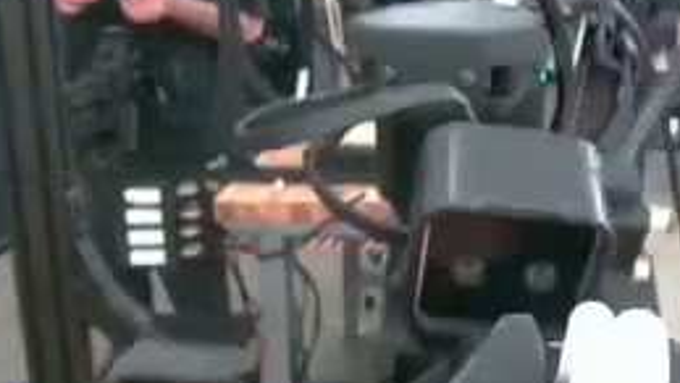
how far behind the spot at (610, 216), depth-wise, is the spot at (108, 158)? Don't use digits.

one hundred seventy centimetres

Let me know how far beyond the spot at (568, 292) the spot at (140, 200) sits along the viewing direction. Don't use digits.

one hundred sixty-four centimetres

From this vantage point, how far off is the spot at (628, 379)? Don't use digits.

eight centimetres

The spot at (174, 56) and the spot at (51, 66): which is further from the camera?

the spot at (174, 56)

